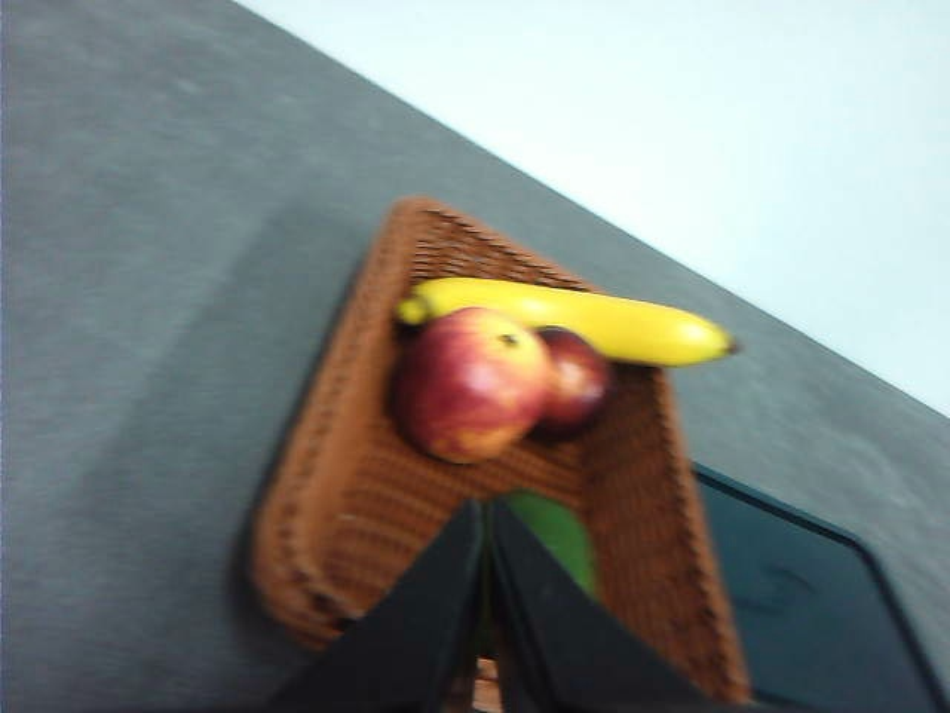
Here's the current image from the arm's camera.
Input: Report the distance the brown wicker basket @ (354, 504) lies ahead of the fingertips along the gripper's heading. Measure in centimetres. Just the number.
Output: 14.4
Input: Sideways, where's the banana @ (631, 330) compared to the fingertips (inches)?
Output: right: 3.3
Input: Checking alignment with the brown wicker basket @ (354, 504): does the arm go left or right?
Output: left
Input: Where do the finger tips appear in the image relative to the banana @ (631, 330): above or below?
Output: below
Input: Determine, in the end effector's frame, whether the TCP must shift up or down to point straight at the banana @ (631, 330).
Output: down
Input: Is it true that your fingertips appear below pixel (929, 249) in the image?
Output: yes
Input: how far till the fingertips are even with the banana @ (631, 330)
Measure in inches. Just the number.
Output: 10.5
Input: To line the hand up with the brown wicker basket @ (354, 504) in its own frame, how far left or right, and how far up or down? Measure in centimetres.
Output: left: 5.8 and down: 8.9
